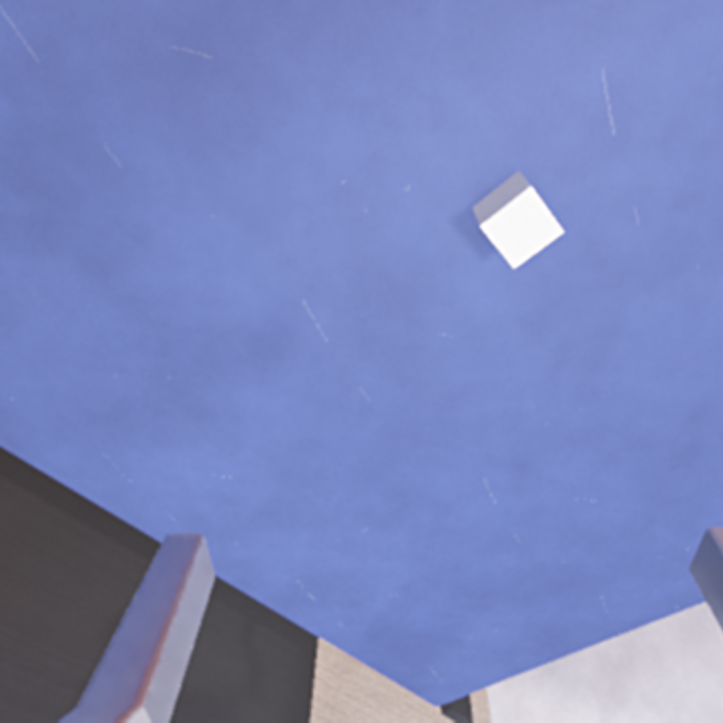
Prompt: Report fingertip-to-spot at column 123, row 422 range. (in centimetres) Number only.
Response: 29.5

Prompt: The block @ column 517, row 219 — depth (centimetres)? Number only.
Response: 23.5

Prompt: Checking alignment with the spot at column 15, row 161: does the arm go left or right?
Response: left

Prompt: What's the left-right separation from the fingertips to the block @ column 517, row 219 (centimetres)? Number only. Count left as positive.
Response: -4.4

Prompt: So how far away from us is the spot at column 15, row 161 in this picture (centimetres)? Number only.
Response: 24.1

